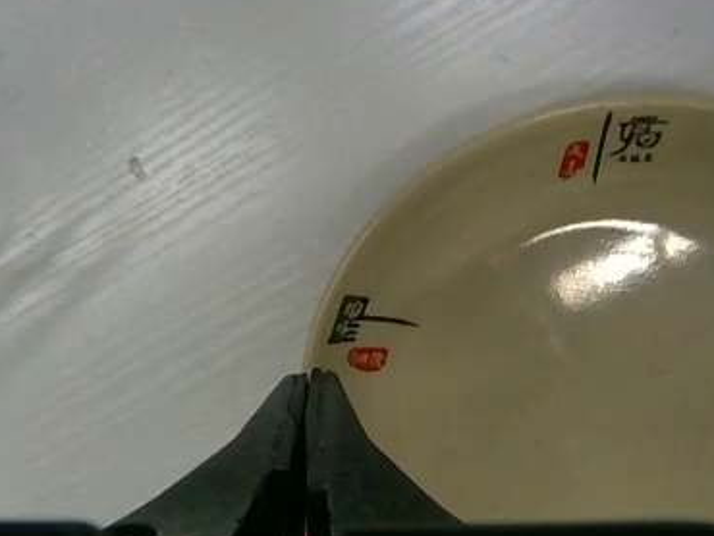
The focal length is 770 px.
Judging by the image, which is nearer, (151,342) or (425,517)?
(425,517)

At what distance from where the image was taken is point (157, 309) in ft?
0.683

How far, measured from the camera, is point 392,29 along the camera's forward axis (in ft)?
0.609

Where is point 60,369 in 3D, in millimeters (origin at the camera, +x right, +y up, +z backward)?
(-85, -29, -215)

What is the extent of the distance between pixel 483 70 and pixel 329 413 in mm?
104

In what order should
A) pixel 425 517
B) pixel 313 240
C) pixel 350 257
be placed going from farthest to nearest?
1. pixel 313 240
2. pixel 350 257
3. pixel 425 517

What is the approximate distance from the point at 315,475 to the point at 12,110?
15.3 centimetres

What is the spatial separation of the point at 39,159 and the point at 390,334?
105 millimetres

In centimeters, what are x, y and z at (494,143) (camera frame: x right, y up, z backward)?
(3.0, 2.7, -16.8)

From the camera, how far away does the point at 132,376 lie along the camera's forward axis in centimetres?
21.3

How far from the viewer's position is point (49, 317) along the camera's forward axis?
0.696ft

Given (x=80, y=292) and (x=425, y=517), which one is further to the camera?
(x=80, y=292)

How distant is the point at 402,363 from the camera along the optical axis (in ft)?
0.623

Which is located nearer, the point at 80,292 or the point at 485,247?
the point at 485,247

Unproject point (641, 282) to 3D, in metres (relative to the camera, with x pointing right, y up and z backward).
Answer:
(0.068, -0.004, -0.183)

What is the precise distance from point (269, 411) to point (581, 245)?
9.6 cm

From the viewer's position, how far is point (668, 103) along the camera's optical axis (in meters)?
0.162

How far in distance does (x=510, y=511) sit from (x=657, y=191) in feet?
0.292

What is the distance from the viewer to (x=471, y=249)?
0.183 metres

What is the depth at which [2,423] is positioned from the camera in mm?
221

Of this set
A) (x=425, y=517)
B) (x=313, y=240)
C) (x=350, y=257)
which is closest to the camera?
(x=425, y=517)

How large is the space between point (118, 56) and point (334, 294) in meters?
0.083

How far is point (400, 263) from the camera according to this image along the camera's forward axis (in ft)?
0.593
